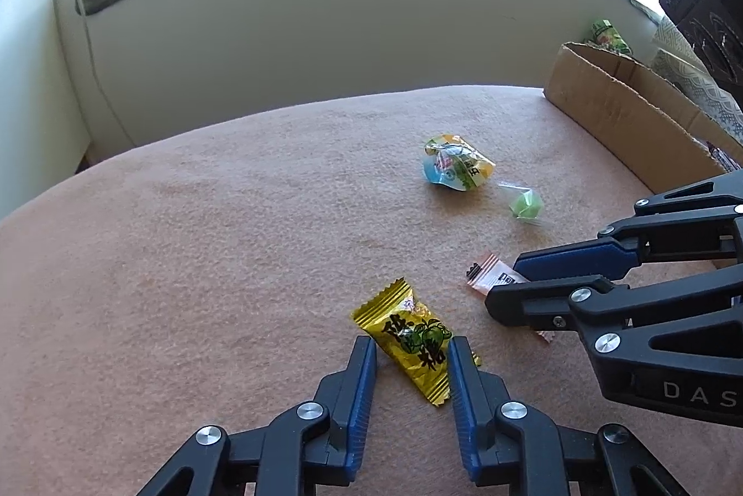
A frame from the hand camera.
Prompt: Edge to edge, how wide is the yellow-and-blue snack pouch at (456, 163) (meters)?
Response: 0.041 m.

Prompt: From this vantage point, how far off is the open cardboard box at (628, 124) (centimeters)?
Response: 21.7 cm.

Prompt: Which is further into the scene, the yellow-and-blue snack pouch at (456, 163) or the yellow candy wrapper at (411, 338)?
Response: The yellow-and-blue snack pouch.

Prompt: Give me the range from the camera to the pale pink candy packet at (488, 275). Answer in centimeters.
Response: 14.8 cm.

